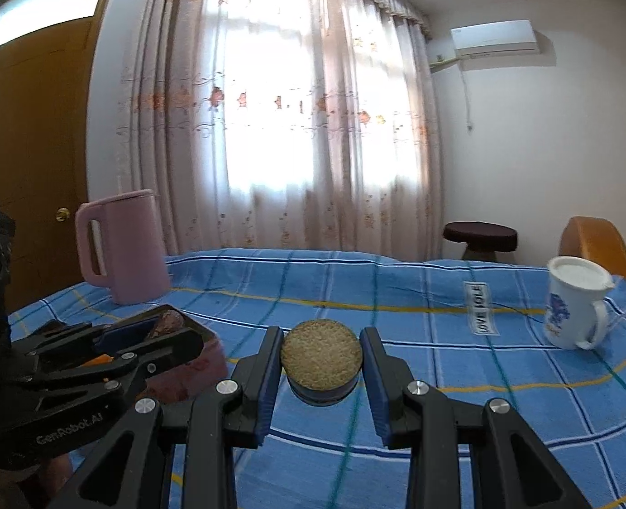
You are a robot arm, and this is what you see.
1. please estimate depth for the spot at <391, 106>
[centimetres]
179.9
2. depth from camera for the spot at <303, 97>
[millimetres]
1342
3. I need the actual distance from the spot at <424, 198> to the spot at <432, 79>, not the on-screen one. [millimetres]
1237
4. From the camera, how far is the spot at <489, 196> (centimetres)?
203.5
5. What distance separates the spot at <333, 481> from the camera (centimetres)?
14.5
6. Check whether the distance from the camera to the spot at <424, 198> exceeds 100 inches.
No.
